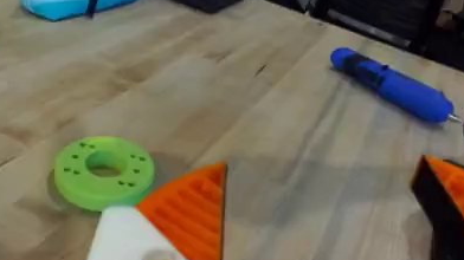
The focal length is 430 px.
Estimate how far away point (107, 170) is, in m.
0.407
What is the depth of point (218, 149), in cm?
47.7
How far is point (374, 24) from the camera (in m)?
1.552
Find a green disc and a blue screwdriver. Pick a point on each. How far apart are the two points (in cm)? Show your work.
Green disc: pixel (103, 166), depth ~ 40.9 cm
Blue screwdriver: pixel (400, 90), depth ~ 63.5 cm
Gap across the image ~ 39.5 cm
Depth gap = 63.5 - 40.9 = 22.6 cm
Distance = sqrt(gap across the image**2 + depth gap**2) = sqrt(39.5**2 + 22.6**2) = 45.5 cm
